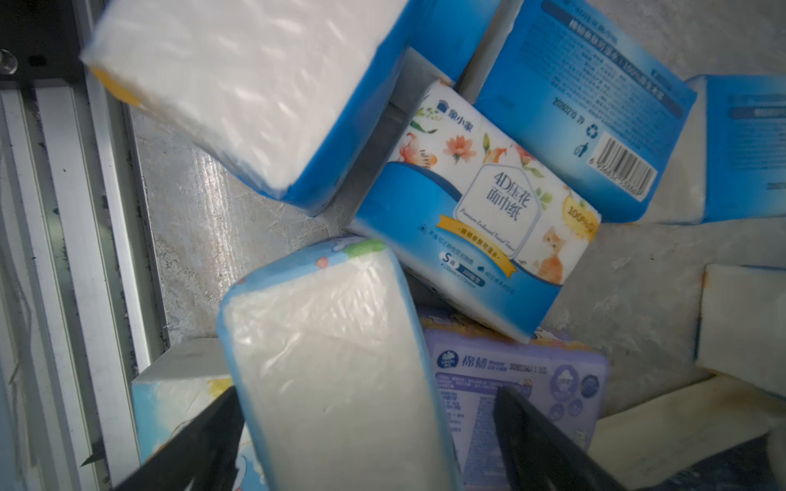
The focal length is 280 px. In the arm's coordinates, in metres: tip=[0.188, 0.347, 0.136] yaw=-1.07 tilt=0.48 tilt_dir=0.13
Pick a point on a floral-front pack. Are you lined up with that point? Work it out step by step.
Floral-front pack: at (475, 203)
Going straight down, the gripper lands at: (377, 402)
Error right in the image ~ 0.063 m
Error up in the image ~ 0.071 m
Image right, in the arm's axes = (cos(yaw), sin(yaw)) = (cos(-1.07), sin(-1.07)) = (0.480, -0.877)
Image up, in the arm's axes = (-sin(yaw), cos(yaw)) = (0.877, 0.480)
Move = error right * image right + error up * image up = 0.063 * (0.480, -0.877) + 0.071 * (0.877, 0.480) = (0.093, -0.021) m
New position = tip + move = (0.188, 0.347) + (0.093, -0.021) = (0.281, 0.326) m
Distance to move = sqrt(0.093**2 + (-0.021)**2) = 0.095 m
Lined up (within 0.02 m)? 0.095 >= 0.02, so no
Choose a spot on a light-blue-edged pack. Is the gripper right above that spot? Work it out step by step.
Light-blue-edged pack: at (340, 373)
Going straight down, the gripper lands at: (377, 402)
Error right in the image ~ -0.014 m
Error up in the image ~ 0.018 m
Image right, in the arm's axes = (cos(yaw), sin(yaw)) = (cos(-1.07), sin(-1.07)) = (0.480, -0.877)
Image up, in the arm's axes = (-sin(yaw), cos(yaw)) = (0.877, 0.480)
Move = error right * image right + error up * image up = -0.014 * (0.480, -0.877) + 0.018 * (0.877, 0.480) = (0.009, 0.021) m
New position = tip + move = (0.188, 0.347) + (0.009, 0.021) = (0.197, 0.368) m
Distance to move = sqrt(0.009**2 + 0.021**2) = 0.023 m
Lined up (within 0.02 m)? 0.023 >= 0.02, so no
